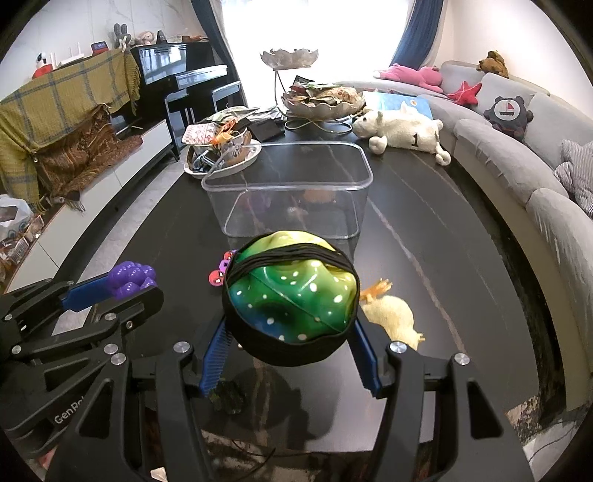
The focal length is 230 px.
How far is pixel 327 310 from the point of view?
0.253ft

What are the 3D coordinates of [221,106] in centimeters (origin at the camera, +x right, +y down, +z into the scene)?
(-87.0, -170.0, 241.7)

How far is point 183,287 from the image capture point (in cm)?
29.1

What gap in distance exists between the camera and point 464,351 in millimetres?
184

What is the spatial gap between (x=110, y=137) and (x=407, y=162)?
69.36 inches

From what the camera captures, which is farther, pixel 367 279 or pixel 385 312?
pixel 367 279

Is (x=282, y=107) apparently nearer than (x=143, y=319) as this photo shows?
No

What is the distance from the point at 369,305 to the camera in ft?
0.677

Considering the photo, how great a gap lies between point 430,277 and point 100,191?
1462mm

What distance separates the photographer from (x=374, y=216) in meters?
0.358

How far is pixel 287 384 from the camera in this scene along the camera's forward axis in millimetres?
195

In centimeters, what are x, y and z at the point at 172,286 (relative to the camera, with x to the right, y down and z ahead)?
(-16.9, 6.5, 29.3)

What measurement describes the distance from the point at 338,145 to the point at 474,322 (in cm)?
34.5

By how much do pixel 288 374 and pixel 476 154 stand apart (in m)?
1.234

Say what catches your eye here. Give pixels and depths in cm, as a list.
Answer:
- pale rubber chicken [392, 315]: 18.5 cm
- green spotted ball [292, 296]: 7.6 cm

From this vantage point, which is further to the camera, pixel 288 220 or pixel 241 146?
pixel 241 146

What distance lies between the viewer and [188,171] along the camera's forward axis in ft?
1.660

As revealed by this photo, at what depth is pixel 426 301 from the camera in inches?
9.52
